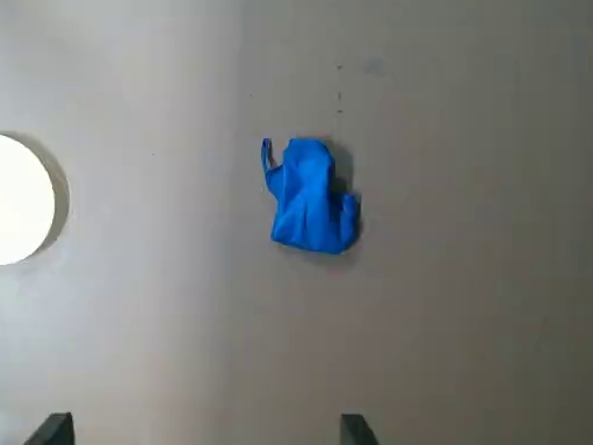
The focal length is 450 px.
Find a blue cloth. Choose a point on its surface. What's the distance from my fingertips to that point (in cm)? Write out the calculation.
Where the fingertips would meet: at (210, 418), depth ≈ 15.6 cm
Blue cloth: at (317, 219), depth ≈ 59.6 cm
Ahead = object depth - fingertip depth = 59.6 - 15.6 = 44.0 cm
Right of the fingertips ≈ 11.8 cm
Down from the fingertips ≈ -11.0 cm
Distance = sqrt(ahead^2 + right^2 + down^2) = sqrt(44.0^2 + 11.8^2 + (-11.0)^2) = 46.9 cm
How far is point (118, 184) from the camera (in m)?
0.640
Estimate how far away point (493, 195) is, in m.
0.601
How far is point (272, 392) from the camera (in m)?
0.666
